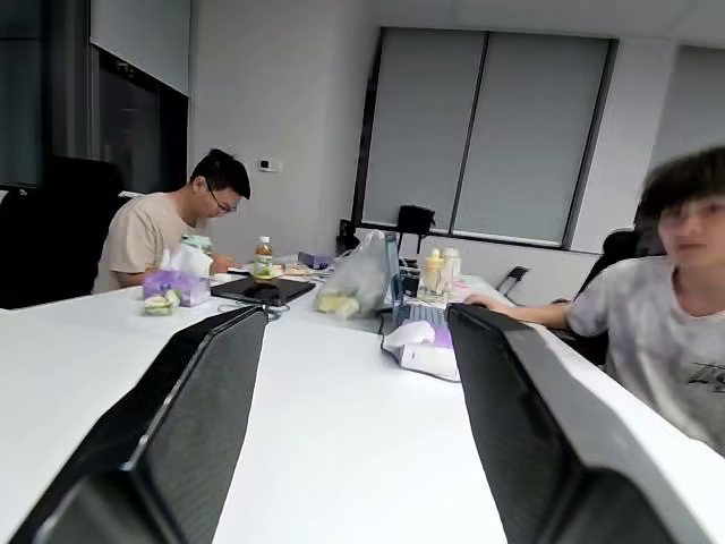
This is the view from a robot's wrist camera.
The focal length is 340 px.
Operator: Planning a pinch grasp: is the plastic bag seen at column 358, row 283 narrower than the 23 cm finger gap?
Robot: Yes.
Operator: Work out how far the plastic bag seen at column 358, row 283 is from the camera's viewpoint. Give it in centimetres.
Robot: It's 89.9 cm away.
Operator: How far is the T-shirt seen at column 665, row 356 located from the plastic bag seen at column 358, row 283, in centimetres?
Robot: approx 70.8 cm
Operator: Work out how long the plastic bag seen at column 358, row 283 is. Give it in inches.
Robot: 8.5 in.
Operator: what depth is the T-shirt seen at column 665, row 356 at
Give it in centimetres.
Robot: I'd say 74.9 cm.
